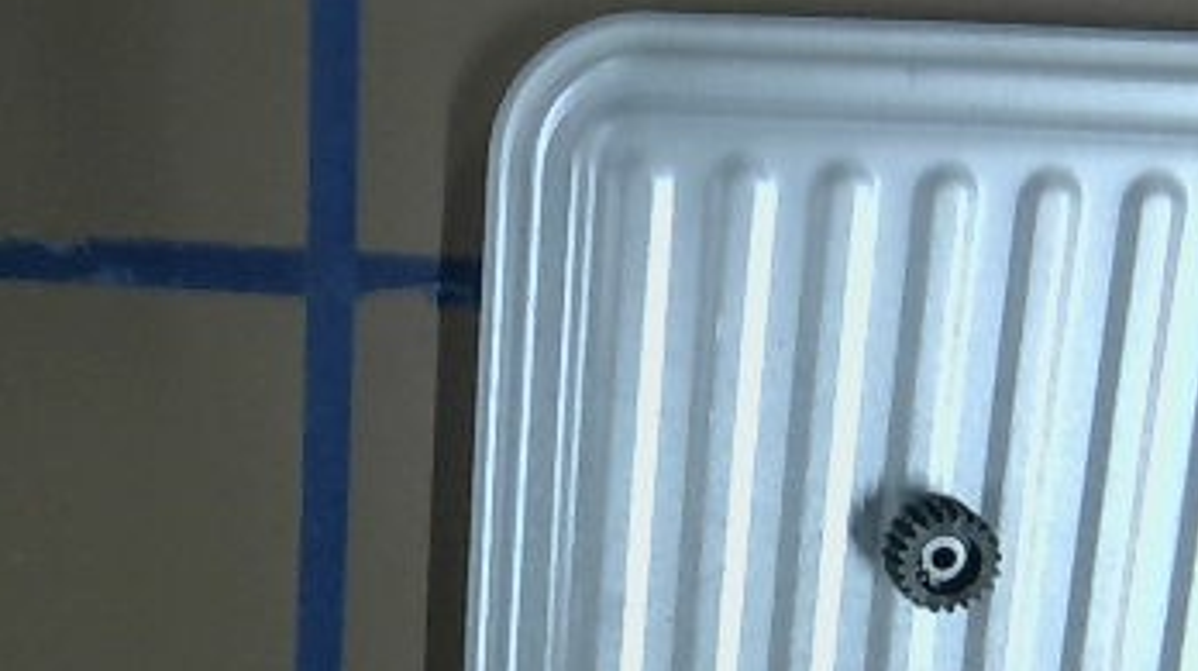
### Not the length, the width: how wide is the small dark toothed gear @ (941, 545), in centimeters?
2cm

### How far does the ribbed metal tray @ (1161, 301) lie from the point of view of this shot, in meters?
0.32m

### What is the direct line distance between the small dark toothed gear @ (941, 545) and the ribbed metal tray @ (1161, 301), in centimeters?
6cm

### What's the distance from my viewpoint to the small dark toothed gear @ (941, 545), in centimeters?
32cm

